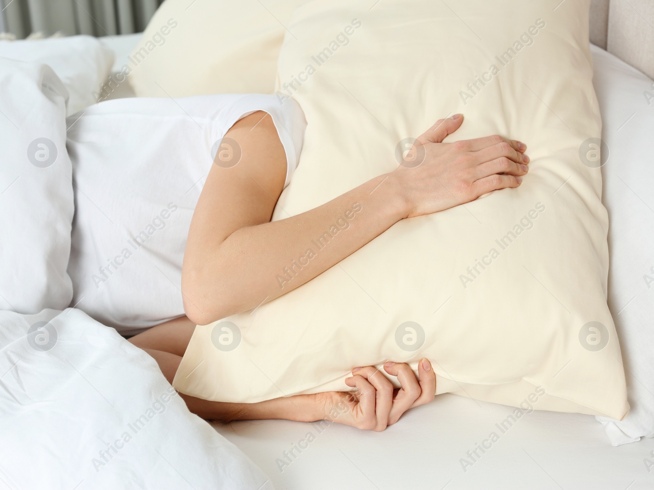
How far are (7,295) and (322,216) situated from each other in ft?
1.57

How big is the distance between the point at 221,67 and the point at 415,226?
27.9 inches

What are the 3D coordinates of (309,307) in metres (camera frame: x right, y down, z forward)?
(-0.02, 0.08, 0.70)

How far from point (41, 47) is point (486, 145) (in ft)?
3.80

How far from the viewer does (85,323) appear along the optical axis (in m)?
0.74

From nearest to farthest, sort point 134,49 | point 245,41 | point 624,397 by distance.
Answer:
point 624,397 → point 245,41 → point 134,49

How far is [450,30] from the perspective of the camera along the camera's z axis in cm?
82

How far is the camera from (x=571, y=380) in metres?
0.66

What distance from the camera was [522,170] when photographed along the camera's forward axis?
2.46 feet

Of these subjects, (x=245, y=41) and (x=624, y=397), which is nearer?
(x=624, y=397)

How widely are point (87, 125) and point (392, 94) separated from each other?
20.9 inches

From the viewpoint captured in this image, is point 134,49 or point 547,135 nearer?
point 547,135

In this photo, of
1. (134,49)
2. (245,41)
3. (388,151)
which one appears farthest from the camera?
(134,49)

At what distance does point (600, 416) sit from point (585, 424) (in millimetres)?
30

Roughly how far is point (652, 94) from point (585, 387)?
19.9 inches

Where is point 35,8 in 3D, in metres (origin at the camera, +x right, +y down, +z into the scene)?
(-1.21, -0.98, 2.22)

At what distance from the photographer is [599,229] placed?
0.72 m

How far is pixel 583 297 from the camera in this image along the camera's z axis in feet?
2.15

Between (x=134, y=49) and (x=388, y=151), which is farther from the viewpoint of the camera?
(x=134, y=49)

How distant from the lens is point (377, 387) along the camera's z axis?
714 mm

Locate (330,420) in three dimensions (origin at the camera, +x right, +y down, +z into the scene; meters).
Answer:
(0.01, 0.25, 0.76)

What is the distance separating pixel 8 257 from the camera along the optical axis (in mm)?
780

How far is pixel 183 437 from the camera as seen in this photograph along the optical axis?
23.3 inches
